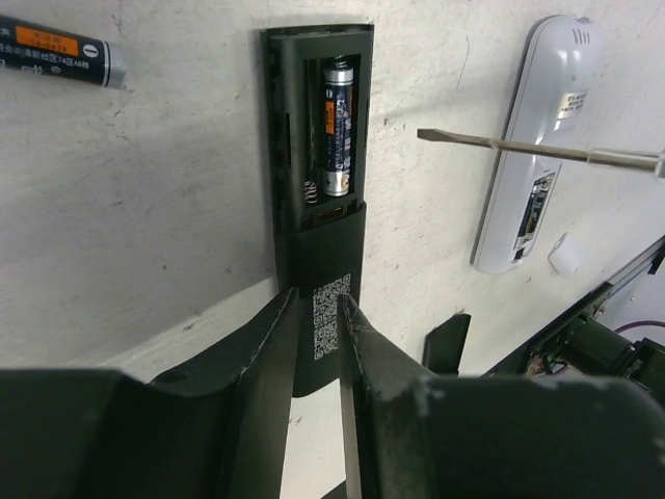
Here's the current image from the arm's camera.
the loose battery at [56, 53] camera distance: 8 centimeters.
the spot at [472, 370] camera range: 37 centimeters.
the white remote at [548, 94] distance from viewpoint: 19 centimeters.
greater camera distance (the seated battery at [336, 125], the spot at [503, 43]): The spot at [503, 43].
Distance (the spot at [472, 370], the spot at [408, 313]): 16 centimeters.
